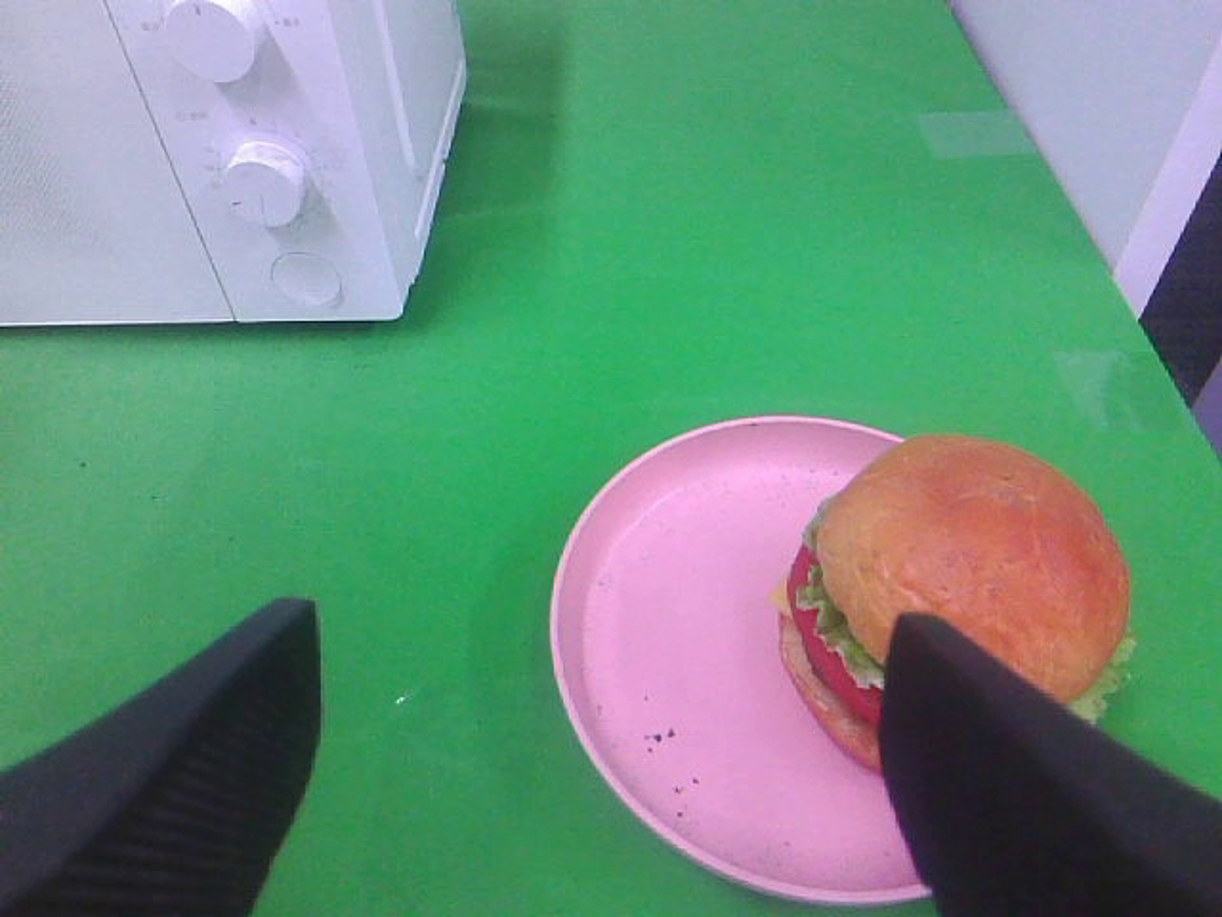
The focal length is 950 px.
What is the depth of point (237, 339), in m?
0.546
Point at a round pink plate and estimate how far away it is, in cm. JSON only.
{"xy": [669, 650], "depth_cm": 39.4}
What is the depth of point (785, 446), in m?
0.450
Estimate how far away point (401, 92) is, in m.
0.516
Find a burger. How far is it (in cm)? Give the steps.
Location: (963, 572)
Edge pixels: (779, 631), (1121, 552)
Size in the image = sqrt((1121 - 779)^2 + (631 - 552)^2) = 351 px
Physical size: about 12.3 cm
Depth = focal length * physical size / size in the image = 950 * 12.3 / 351 = 33.3 cm
